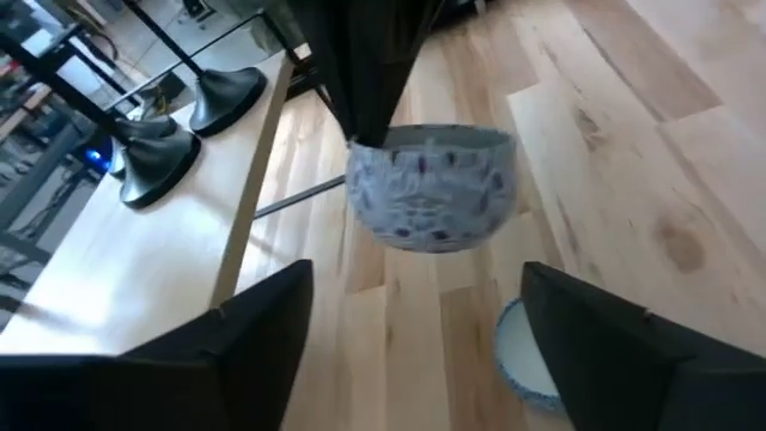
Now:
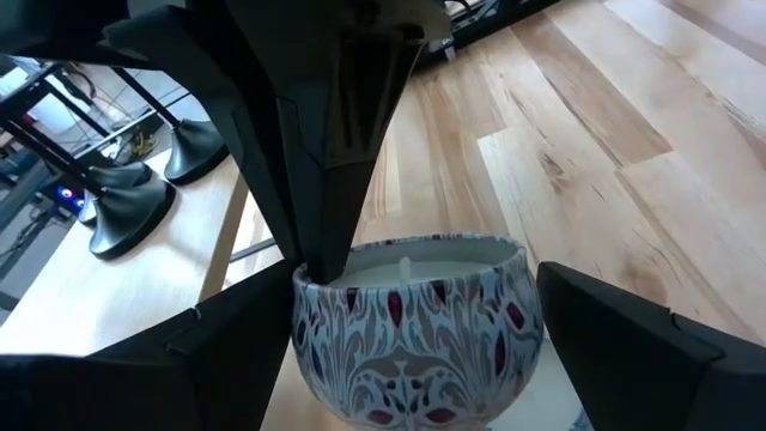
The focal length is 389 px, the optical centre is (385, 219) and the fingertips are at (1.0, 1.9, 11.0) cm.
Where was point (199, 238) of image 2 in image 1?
[224, 187]
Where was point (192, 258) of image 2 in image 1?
[218, 205]
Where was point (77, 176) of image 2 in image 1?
[107, 124]
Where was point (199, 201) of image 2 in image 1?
[224, 152]
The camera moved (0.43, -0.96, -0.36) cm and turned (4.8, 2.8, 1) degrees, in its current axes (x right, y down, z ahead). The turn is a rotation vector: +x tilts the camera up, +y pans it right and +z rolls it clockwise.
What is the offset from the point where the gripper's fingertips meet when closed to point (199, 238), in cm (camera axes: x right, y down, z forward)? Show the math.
Same point in image 1: (224, 187)
Lens distortion: small
Corrected for the turn = (224, 187) rotated by (-4.8, -2.8, -1) degrees = (202, 222)
Parallax in y = 222 - 238 = -16 px
Pixels from centre = 222 - 219 = 3 px
Depth = (focal length * move down - pixels from centre * move ahead) / parallax = (389 * (-0.96) - 3 * (-0.36)) / (-16) = (-373.44 - (-1.08)) / (-16) = -372.36 / (-16) = 23.3 cm
Right of the camera = (x - centre x) * depth / focal length = (199 - 385) * 23.3 / 389 = -11.1 cm
Down from the camera = (y - centre y) * depth / focal length = (238 - 219) * 23.3 / 389 = 1.1 cm
From the fingertips = (right, down, depth) - fingertips = (-11.1, 1.1, 23.3) - (1.0, 1.9, 11.0) = (-12.1, -0.8, 12.3) cm
Between the fingers? no
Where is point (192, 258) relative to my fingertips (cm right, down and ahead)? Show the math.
Same point in image 1: (218, 205)
Lens distortion: small
Corrected for the turn = (218, 205) rotated by (-4.8, -2.8, -1) degrees = (195, 241)
Parallax in y = 241 - 258 = -17 px
Pixels from centre = 241 - 219 = 22 px
Depth = (focal length * move down - pixels from centre * move ahead) / parallax = (389 * (-0.96) - 22 * (-0.36)) / (-17) = (-373.44 - (-7.92)) / (-17) = -365.52 / (-17) = 21.5 cm
Right of the camera = (x - centre x) * depth / focal length = (192 - 385) * 21.5 / 389 = -10.7 cm
Down from the camera = (y - centre y) * depth / focal length = (258 - 219) * 21.5 / 389 = 2.2 cm
From the fingertips = (right, down, depth) - fingertips = (-10.7, 2.2, 21.5) - (1.0, 1.9, 11.0) = (-11.7, 0.3, 10.5) cm
Between the fingers? no
